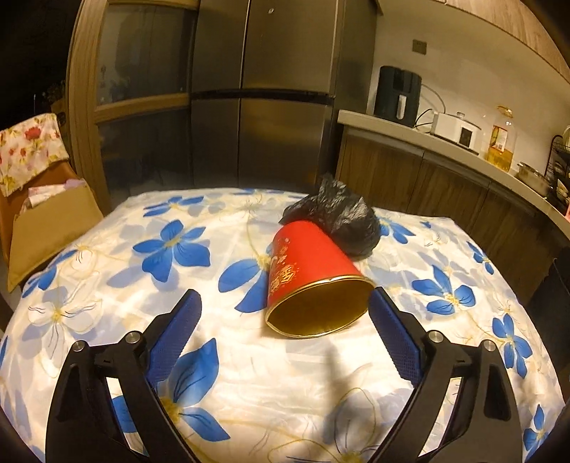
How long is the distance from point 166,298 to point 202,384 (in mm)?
83

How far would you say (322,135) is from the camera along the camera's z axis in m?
0.68

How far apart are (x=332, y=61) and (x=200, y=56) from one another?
0.64 m

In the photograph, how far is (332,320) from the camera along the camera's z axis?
165mm

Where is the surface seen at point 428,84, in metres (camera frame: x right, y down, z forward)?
(0.824, -0.846, 0.831)

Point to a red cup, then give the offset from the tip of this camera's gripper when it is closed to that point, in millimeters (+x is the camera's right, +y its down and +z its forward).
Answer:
[306,264], offset (16, -14, 16)

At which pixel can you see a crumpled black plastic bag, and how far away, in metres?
[338,214], 0.219 metres

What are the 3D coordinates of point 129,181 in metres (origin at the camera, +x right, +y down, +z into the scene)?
(-0.760, -0.255, 0.870)

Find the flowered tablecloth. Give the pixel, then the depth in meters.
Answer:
(221, 360), 0.130 meters

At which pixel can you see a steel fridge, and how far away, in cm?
[264,93], 69.5 cm

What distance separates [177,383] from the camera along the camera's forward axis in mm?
106

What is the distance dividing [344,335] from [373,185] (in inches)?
29.74

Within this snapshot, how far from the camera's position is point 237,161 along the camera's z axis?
899 mm

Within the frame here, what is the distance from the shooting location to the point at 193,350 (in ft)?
0.43

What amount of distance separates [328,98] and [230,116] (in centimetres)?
41.8

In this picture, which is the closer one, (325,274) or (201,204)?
(325,274)

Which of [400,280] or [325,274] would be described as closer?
[325,274]

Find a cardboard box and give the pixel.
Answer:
[53,221]

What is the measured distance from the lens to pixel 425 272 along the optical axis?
23.4 centimetres

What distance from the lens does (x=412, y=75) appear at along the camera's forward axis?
0.73 meters

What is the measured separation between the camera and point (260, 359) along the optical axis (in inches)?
5.33

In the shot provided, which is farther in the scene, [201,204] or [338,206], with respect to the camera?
[201,204]
